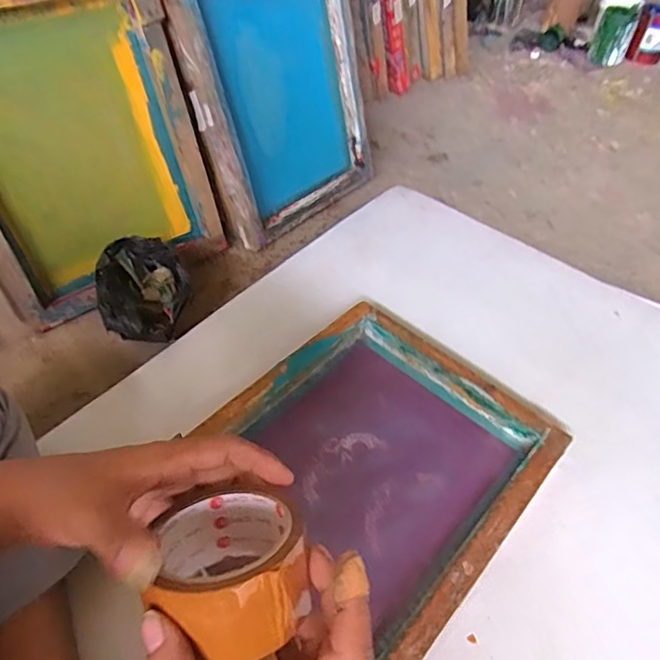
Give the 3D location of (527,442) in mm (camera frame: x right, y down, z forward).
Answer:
(260, 148, 705)

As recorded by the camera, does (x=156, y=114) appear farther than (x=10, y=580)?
Yes

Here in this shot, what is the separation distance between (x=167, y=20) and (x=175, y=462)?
0.715m

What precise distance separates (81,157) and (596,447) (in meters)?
0.863

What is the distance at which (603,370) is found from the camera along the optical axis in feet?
2.591

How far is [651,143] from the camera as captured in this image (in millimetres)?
1246

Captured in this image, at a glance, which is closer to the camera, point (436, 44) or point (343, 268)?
point (343, 268)

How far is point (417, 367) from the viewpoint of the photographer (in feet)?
2.576

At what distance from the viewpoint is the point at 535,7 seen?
5.705 feet

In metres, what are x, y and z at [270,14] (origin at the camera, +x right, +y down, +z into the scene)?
(-0.097, -0.520, 0.885)

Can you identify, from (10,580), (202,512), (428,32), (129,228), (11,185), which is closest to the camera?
(202,512)

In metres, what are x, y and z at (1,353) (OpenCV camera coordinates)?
(-0.529, 0.037, 0.862)

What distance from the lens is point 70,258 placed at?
86.4 centimetres

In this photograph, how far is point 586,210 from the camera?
44.07 inches

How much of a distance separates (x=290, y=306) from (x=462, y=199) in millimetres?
502

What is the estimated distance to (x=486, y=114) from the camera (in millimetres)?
1347

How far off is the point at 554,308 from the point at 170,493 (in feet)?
2.358

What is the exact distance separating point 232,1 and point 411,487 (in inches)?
29.66

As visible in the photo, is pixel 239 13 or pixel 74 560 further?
pixel 239 13

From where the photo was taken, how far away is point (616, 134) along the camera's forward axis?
126.8cm

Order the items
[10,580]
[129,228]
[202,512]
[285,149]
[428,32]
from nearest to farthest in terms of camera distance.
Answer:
[202,512], [10,580], [129,228], [285,149], [428,32]

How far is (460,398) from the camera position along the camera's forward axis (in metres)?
0.753

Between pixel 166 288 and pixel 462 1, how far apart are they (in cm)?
102.9
